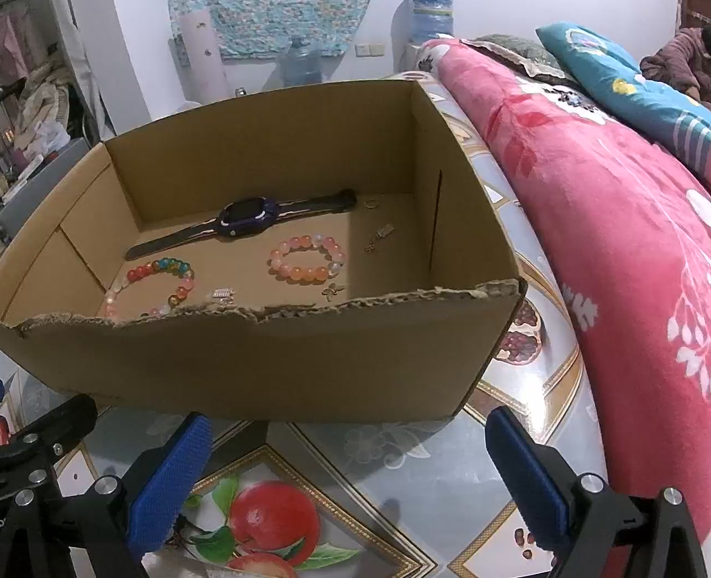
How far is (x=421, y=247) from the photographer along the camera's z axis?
0.26 metres

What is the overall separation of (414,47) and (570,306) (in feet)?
6.56

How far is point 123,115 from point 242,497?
2.10 m

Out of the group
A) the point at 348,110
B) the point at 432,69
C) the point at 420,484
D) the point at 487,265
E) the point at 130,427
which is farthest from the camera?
the point at 432,69

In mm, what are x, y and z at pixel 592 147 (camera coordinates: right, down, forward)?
(288, -180, 317)

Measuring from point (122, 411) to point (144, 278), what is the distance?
0.13 meters

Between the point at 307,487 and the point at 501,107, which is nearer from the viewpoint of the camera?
the point at 307,487

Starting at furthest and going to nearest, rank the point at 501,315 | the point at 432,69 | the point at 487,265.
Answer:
the point at 432,69, the point at 487,265, the point at 501,315

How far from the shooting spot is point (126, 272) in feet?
0.92

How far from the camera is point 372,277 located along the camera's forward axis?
24.6 centimetres

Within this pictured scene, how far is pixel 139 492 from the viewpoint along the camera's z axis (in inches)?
2.25

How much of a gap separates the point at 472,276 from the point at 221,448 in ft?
0.53

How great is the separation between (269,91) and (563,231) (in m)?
0.29

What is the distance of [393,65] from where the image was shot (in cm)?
189.3

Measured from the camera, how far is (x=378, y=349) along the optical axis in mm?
109

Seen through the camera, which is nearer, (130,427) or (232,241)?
(130,427)

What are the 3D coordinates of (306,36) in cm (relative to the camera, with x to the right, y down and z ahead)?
(-28.5, -158.5, 167.3)

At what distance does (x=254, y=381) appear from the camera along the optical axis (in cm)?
13.1

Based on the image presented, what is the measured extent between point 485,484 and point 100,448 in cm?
24.8

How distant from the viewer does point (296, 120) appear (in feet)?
0.85

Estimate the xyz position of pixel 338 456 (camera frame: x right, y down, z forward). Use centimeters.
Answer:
(-0.9, 8.9, 16.6)

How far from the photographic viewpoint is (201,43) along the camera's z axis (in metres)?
1.49

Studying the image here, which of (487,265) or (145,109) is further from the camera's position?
(145,109)
